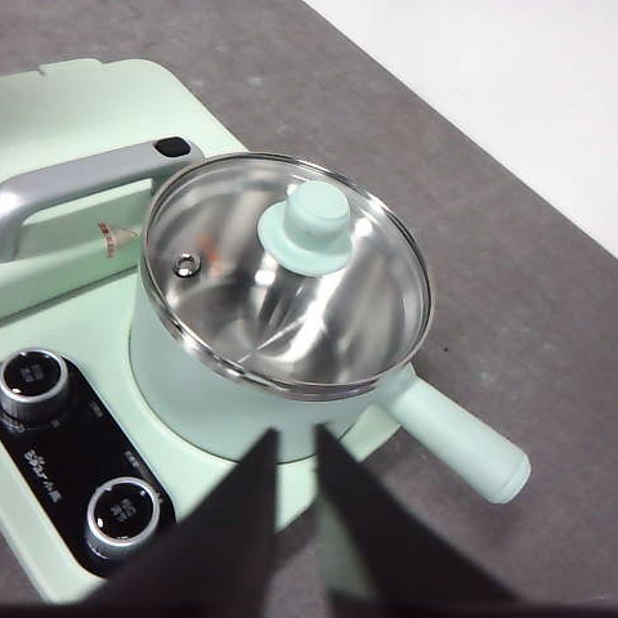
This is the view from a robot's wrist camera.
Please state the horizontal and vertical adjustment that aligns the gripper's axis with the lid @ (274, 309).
left by 1.2 centimeters / down by 5.4 centimeters
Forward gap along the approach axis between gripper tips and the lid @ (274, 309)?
approximately 21.7 centimeters
